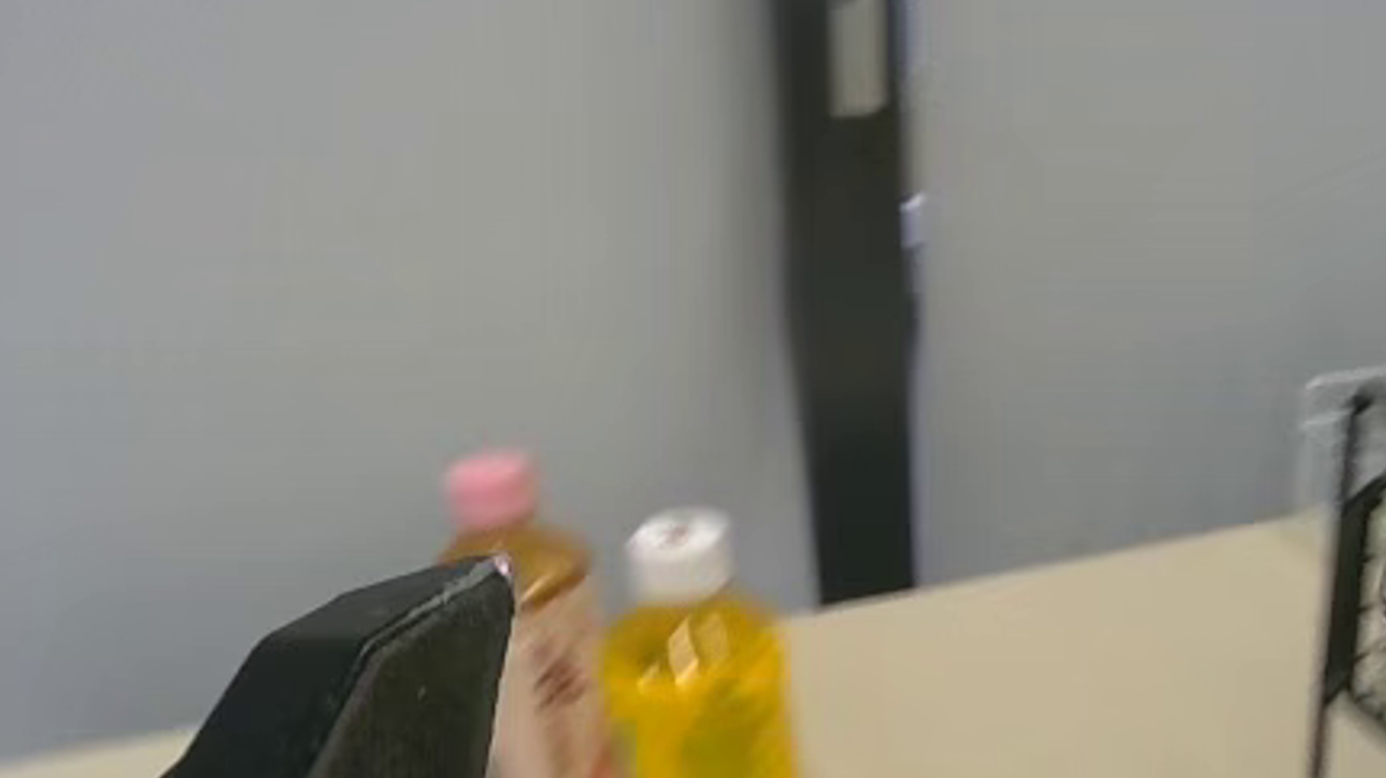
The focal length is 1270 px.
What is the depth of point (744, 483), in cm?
76.9
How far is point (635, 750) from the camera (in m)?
0.399
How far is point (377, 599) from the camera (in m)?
0.087
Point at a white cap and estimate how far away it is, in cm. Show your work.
Location: (683, 560)
Endpoints: (628, 556), (731, 556)
Apparent size = 731 − 628 = 103 px
Real size ≈ 3.3 cm
Distance from the camera = focal length × real size / apparent size = 1270 × 3.3 / 103 = 40.7 cm
